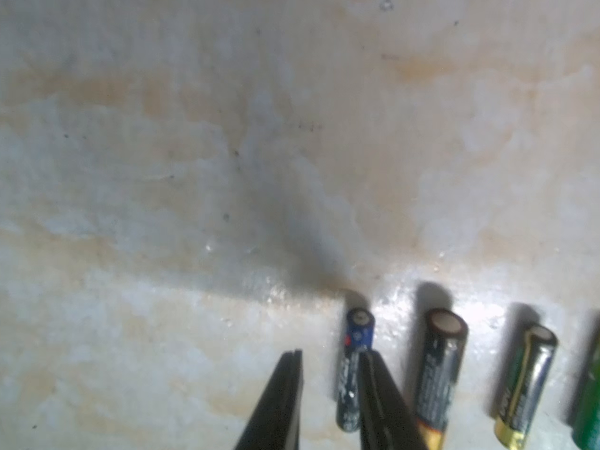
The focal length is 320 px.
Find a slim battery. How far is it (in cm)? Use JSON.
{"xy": [530, 367], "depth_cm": 10.4}
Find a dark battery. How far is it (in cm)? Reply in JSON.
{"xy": [445, 326], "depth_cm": 10.0}
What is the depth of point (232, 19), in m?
0.090
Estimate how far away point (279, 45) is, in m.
0.091
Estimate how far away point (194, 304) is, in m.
0.112
